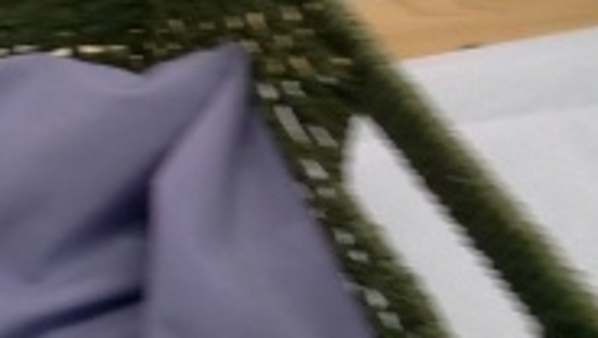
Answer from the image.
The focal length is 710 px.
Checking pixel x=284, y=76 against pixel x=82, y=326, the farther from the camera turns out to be pixel x=284, y=76.
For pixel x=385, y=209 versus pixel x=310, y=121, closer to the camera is pixel x=310, y=121.
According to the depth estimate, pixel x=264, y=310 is 201 millimetres from the camera.
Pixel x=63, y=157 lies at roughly 205 millimetres from the camera.
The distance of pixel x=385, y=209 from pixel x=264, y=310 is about 129 millimetres.
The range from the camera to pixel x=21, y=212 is 198 millimetres.
